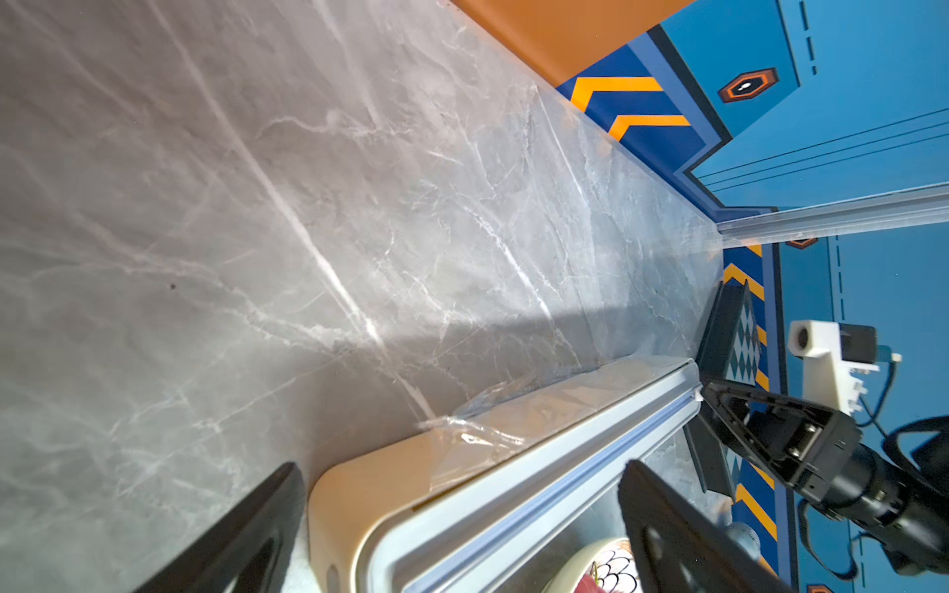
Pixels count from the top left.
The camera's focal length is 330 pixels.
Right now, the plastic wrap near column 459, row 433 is 4in from the gripper tips.
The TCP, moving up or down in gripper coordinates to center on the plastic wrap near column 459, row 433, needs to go 3in down.
